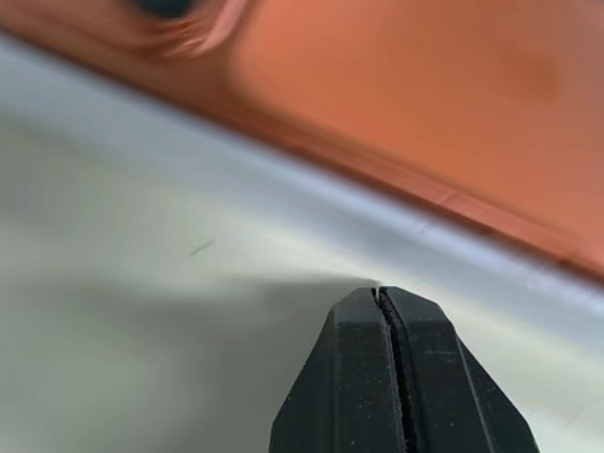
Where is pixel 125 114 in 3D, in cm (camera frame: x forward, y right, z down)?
(9.1, -2.9, -1.9)

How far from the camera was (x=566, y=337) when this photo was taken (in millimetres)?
101

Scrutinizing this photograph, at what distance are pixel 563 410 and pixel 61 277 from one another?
95mm

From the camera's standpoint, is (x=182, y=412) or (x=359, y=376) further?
(x=182, y=412)

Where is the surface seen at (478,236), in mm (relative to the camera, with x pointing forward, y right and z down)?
(87, 29, 2)

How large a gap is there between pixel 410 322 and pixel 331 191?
0.027 metres

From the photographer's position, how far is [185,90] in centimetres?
8.6

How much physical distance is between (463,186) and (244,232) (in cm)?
4.0

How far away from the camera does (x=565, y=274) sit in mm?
87

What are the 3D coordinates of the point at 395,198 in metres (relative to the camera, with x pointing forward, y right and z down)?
(0.087, 0.015, -0.004)

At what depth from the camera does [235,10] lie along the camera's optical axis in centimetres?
9.1

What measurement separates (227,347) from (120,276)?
2.2 centimetres

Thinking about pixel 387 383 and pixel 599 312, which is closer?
pixel 387 383

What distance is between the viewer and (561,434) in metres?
0.096

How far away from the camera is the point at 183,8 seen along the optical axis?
0.286 ft

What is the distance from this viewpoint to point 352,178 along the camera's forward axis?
8.7cm

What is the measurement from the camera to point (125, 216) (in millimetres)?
98

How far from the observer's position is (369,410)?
0.059 m

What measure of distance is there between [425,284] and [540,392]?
0.031 m

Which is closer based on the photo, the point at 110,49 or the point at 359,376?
the point at 359,376
